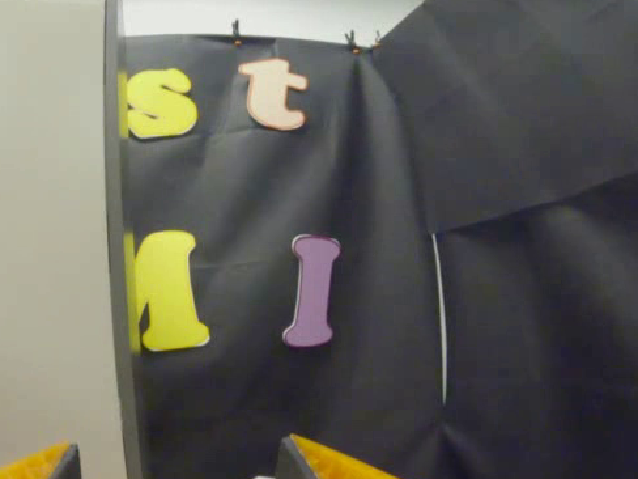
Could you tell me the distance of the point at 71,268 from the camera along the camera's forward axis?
0.356 meters

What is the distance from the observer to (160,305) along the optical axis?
0.831 metres

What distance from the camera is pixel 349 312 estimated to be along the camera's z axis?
0.991 m

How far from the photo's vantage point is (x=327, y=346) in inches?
38.00

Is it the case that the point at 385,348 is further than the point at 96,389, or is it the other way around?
the point at 385,348

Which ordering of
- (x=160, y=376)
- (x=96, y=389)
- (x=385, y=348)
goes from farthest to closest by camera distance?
(x=385, y=348) > (x=160, y=376) > (x=96, y=389)

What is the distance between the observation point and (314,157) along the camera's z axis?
104.4 centimetres

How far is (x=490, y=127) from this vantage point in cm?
86.7

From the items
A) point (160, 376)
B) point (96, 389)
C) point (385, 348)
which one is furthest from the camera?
point (385, 348)

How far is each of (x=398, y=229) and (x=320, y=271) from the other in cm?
23.5

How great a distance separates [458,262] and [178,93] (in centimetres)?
83.6

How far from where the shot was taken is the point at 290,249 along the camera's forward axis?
3.155 ft

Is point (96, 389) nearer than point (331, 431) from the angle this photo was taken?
Yes

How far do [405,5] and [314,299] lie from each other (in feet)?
4.352

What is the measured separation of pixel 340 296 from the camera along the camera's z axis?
990mm

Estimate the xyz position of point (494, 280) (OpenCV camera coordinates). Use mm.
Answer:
(406, 89, 891)

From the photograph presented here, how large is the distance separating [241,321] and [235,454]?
36.8 cm

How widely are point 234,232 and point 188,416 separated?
0.487 metres

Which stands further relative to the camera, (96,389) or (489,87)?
(489,87)

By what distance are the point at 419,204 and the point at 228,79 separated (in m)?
0.621

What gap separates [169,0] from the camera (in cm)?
113.4

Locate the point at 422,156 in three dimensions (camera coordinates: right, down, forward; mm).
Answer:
(284, -243, 1066)

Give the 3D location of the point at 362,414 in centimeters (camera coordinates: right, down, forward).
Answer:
(13.7, 47.7, 96.7)
